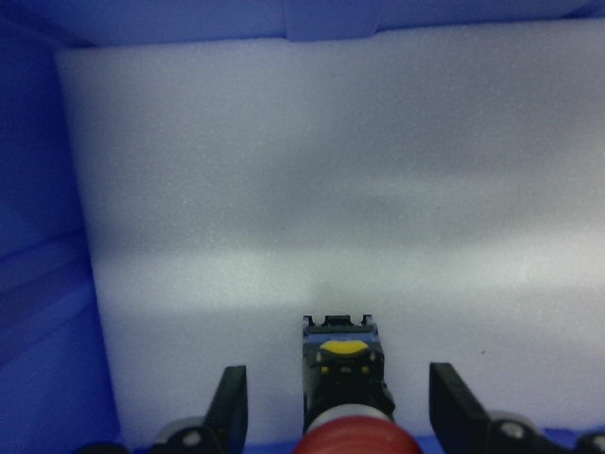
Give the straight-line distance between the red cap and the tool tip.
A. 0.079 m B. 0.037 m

B.

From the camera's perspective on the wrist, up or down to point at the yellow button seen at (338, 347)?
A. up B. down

A.

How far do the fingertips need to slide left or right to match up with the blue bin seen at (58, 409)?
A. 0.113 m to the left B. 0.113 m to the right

A.

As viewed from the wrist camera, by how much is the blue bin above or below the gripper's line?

0.018 m down

